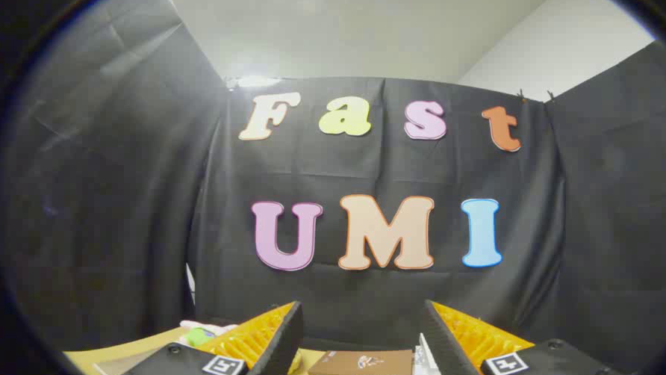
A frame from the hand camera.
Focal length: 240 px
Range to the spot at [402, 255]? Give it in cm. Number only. 84.0
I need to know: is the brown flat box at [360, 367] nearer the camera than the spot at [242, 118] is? Yes.
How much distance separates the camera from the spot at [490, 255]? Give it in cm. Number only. 75.8
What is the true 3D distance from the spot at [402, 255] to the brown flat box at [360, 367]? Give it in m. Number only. 0.494
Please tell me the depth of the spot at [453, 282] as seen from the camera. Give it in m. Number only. 0.760
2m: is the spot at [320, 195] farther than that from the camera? No.
